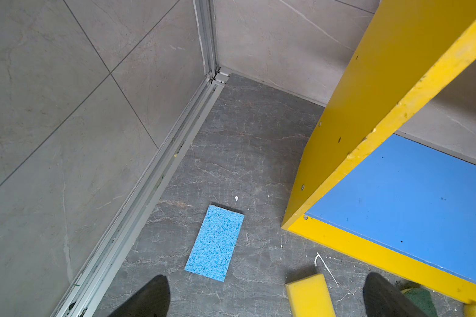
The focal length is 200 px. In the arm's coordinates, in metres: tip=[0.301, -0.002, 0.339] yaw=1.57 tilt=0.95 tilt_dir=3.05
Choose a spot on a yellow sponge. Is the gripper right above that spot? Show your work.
Yellow sponge: at (311, 306)
Spot straight below the gripper: (245, 285)
Offset right in the picture ≈ 0.116 m
Offset up in the picture ≈ -0.032 m
Picture right, in the arm's axes = (cos(yaw), sin(yaw)) = (cos(1.57), sin(1.57)) = (0.001, 1.000)
Picture up, in the arm's axes = (-sin(yaw), cos(yaw)) = (-1.000, 0.001)
Move = offset right × picture right + offset up × picture up = 0.116 × (0.001, 1.000) + (-0.032) × (-1.000, 0.001) = (0.032, 0.116) m
Target = tip + move = (0.301, -0.002) + (0.032, 0.116) = (0.333, 0.114) m
Length of the move = √(0.032² + 0.116²) = 0.120 m
Lined up (within 0.02 m)? 0.120 ≥ 0.02, so no
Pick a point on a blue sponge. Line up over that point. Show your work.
Blue sponge: at (212, 251)
Spot straight below the gripper: (245, 285)
Offset right in the picture ≈ -0.065 m
Offset up in the picture ≈ 0.054 m
Picture right, in the arm's axes = (cos(yaw), sin(yaw)) = (cos(1.57), sin(1.57)) = (0.001, 1.000)
Picture up, in the arm's axes = (-sin(yaw), cos(yaw)) = (-1.000, 0.001)
Move = offset right × picture right + offset up × picture up = -0.065 × (0.001, 1.000) + 0.054 × (-1.000, 0.001) = (-0.054, -0.065) m
Target = tip + move = (0.301, -0.002) + (-0.054, -0.065) = (0.247, -0.067) m
Length of the move = √((-0.054)² + (-0.065)²) = 0.085 m
Already lined up (within 0.02 m)? 0.085 ≥ 0.02, so no
